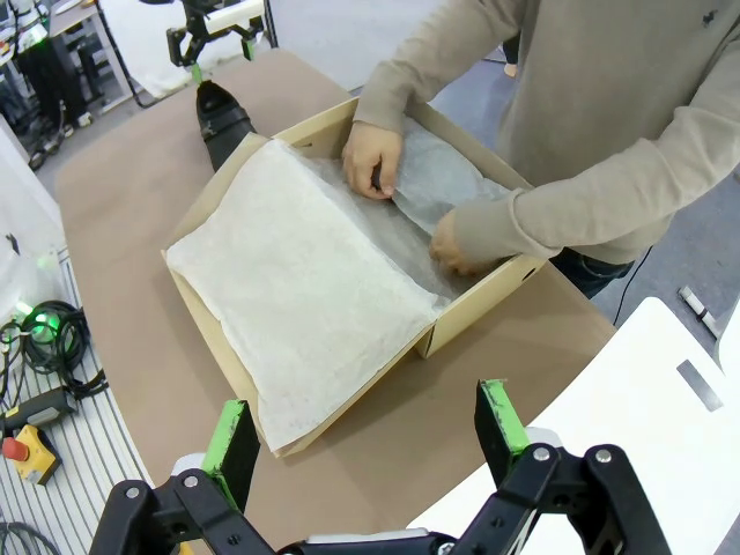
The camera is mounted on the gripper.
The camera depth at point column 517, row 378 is 19 inches.
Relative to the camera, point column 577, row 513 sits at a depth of 4 inches.
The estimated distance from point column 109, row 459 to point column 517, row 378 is 25 inches.
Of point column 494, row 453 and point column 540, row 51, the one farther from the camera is point column 540, row 51.
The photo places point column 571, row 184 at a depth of 15 inches.
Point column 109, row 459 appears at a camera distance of 22 inches.
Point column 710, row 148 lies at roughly 12 inches from the camera.
